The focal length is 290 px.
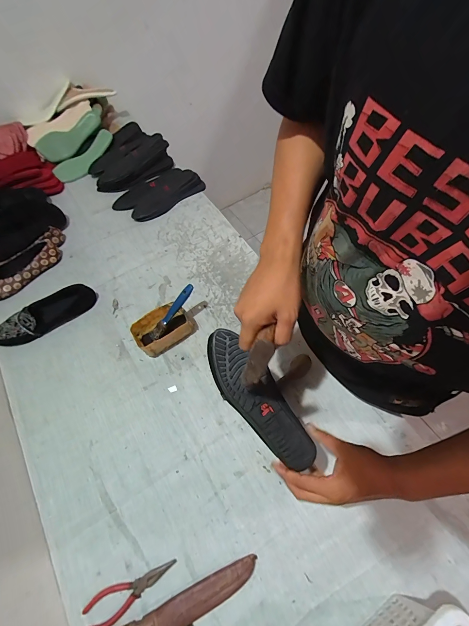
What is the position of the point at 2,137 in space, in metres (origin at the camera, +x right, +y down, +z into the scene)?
(-0.774, -0.585, 0.953)

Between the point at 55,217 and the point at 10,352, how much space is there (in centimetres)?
41.9

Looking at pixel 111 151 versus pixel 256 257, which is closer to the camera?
pixel 256 257

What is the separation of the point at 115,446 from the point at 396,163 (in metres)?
0.650

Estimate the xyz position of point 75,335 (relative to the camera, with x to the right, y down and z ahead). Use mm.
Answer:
(-394, 55, 708)

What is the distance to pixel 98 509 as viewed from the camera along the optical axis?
536mm

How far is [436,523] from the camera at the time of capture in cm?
50.0

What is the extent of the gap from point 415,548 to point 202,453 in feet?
1.322

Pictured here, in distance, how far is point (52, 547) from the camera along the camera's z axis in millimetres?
508

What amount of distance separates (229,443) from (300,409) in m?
0.162

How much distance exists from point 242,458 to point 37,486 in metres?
0.404

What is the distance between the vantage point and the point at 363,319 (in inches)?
12.93

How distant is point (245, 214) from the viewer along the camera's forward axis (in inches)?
80.45

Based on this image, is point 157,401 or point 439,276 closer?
point 439,276

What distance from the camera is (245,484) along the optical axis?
54.6cm

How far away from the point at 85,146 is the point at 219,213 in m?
0.594

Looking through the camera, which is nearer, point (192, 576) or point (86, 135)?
point (192, 576)

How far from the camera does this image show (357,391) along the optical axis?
576mm

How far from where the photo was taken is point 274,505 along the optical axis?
0.528m

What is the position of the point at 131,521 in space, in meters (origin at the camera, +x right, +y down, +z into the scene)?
(-0.189, 0.382, 0.523)

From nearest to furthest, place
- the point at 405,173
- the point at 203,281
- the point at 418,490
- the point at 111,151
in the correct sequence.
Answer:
the point at 405,173 < the point at 418,490 < the point at 203,281 < the point at 111,151

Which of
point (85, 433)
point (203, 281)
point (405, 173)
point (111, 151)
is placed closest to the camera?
point (405, 173)

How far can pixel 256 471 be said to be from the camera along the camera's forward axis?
0.554m
